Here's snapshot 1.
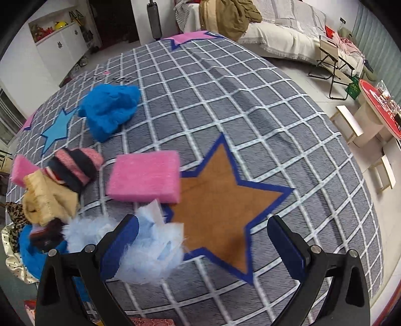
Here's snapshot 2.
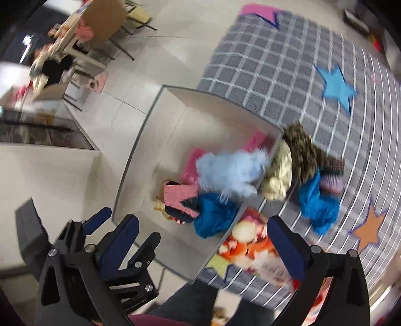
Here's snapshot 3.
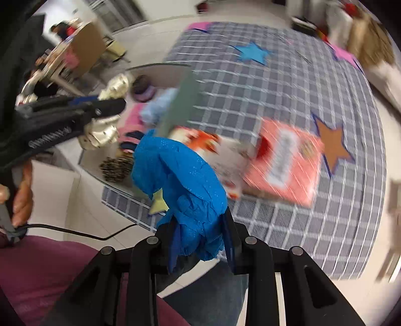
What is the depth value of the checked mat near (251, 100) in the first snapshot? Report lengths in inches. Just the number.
6.8
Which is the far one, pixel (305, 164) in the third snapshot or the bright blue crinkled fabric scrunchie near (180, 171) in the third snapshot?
pixel (305, 164) in the third snapshot
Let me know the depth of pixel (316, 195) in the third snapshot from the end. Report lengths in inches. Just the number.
5.8
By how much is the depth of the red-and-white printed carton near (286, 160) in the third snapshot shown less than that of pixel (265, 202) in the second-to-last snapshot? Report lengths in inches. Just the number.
5.0
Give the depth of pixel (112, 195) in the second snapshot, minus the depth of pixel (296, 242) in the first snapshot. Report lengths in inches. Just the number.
43.9
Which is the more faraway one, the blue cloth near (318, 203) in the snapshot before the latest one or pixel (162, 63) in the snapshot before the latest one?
pixel (162, 63) in the snapshot before the latest one
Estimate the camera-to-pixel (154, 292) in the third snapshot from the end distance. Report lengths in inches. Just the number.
4.6
